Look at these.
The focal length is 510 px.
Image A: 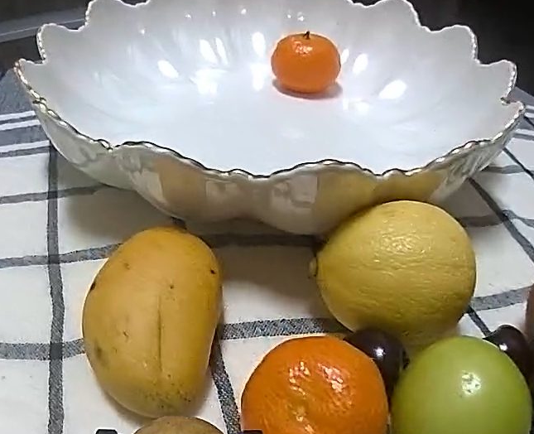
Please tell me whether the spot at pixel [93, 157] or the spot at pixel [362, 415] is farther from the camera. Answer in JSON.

{"result": "spot at pixel [93, 157]"}

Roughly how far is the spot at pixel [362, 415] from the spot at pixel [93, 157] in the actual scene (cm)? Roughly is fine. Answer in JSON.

{"result_cm": 14}

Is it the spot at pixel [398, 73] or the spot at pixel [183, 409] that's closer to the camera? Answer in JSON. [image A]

{"result": "spot at pixel [183, 409]"}

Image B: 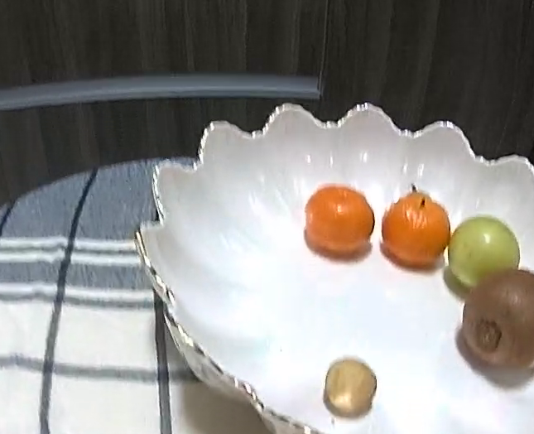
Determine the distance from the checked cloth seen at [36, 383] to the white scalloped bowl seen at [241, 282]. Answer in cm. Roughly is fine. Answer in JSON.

{"result_cm": 13}

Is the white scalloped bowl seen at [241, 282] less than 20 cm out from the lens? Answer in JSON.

{"result": false}

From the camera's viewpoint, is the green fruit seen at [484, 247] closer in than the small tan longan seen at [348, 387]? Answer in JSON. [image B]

{"result": false}

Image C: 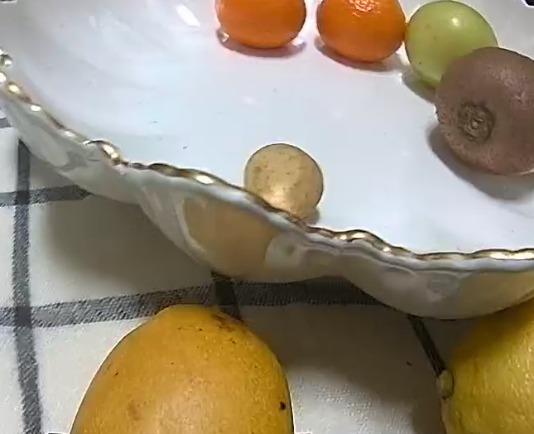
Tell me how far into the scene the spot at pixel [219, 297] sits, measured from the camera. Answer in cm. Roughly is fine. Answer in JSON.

{"result_cm": 15}

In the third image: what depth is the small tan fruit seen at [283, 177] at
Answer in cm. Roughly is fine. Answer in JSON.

{"result_cm": 16}

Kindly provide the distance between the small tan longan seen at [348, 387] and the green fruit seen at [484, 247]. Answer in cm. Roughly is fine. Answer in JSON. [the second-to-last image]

{"result_cm": 13}

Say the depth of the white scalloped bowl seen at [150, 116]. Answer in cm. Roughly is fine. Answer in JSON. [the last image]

{"result_cm": 20}

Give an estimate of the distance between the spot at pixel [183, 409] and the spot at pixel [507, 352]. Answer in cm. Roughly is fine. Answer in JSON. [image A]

{"result_cm": 12}

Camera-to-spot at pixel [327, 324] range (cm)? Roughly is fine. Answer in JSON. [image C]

{"result_cm": 15}

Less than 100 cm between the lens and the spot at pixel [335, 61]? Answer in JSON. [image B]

{"result": true}

